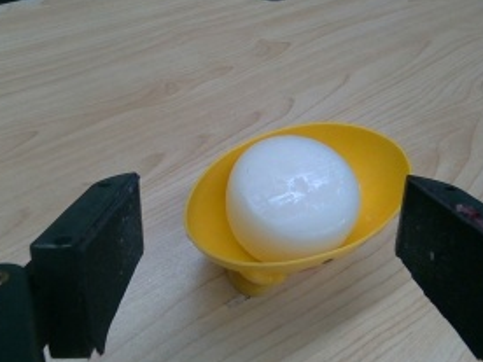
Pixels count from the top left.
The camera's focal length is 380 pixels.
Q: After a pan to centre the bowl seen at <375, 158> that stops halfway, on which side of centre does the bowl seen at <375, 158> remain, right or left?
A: right
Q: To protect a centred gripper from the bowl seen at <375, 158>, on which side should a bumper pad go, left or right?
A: right
